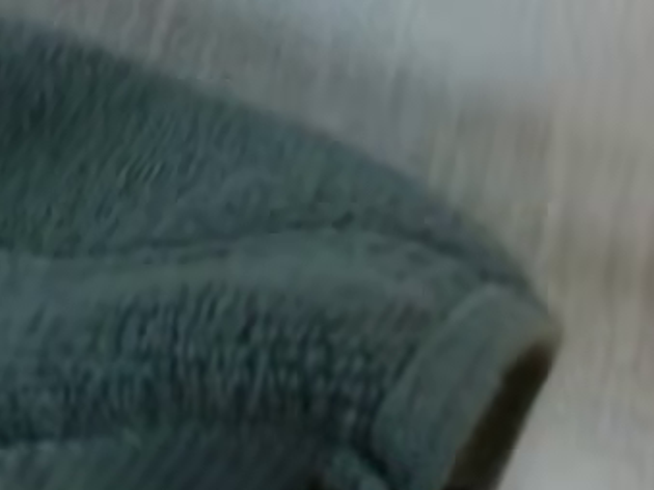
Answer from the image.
range the surface at (572, 222) to the surface at (354, 47) (mm) ... 75
3D distance between the surface at (155, 37) and the surface at (548, 234) (mm) ... 121
camera-to-surface at (572, 222) distance (mm) ... 313
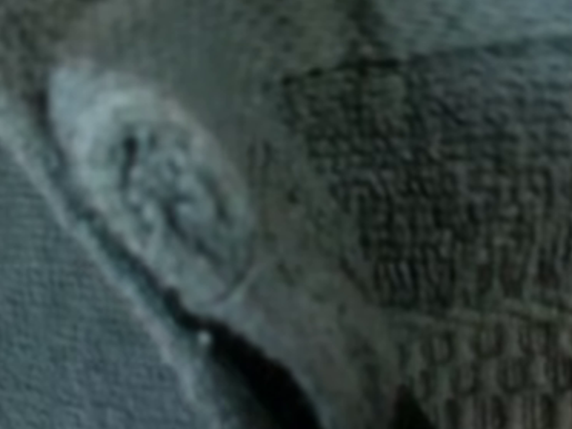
range the surface at (295, 165) to the surface at (82, 6) (mm) ... 42
3D distance between the surface at (355, 131) and the surface at (5, 37) (mm) ... 59
camera-to-surface at (82, 6) distance (mm) ... 151
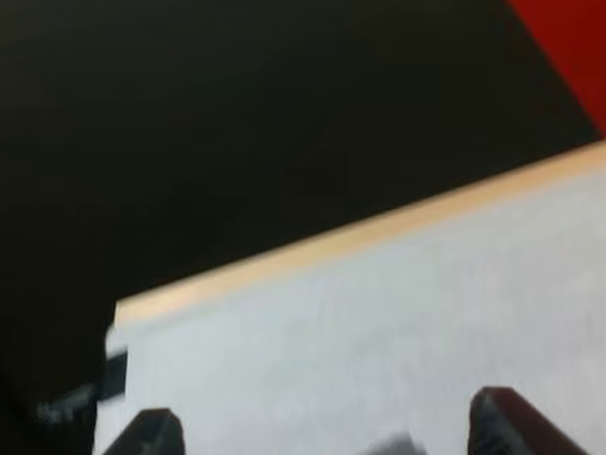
range the surface at (86, 67) to the surface at (134, 285) (mm) ... 316
3D distance between the surface at (158, 3) and the surface at (111, 179) (mm) ... 234
camera-to-surface at (158, 3) distance (mm) ... 979
